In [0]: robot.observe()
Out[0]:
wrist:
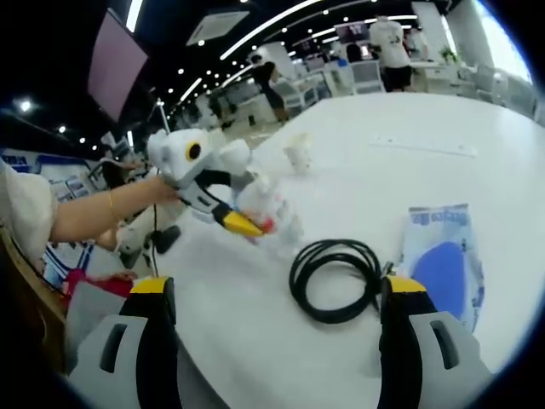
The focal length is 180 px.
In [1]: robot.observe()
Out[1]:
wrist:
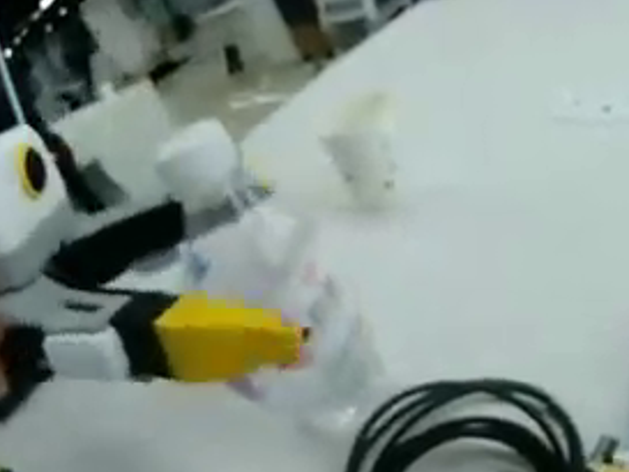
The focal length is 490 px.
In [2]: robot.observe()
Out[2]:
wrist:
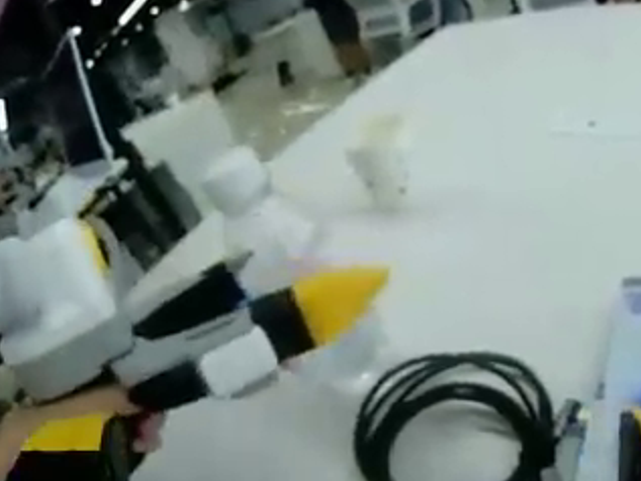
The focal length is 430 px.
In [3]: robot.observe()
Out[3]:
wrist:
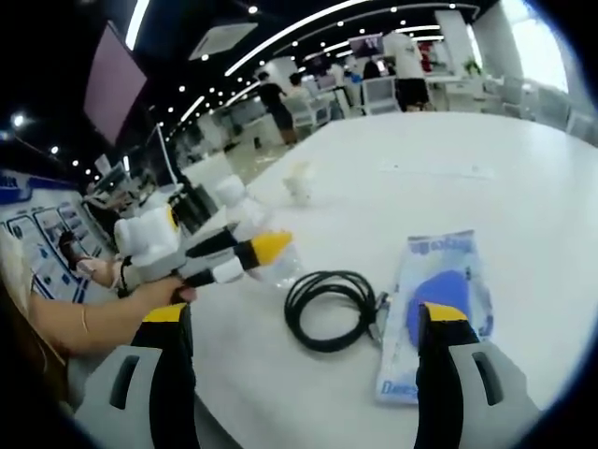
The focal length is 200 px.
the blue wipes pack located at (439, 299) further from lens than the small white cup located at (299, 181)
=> no
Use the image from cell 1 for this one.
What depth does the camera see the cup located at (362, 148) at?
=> 38.0 cm
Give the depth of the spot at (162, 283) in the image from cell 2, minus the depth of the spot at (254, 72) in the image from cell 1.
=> -398.1 cm
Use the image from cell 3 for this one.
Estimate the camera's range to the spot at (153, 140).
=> 53.8 cm
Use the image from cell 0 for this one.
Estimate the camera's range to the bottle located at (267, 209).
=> 20.7 cm
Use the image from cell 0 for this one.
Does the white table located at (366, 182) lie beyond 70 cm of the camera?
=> no
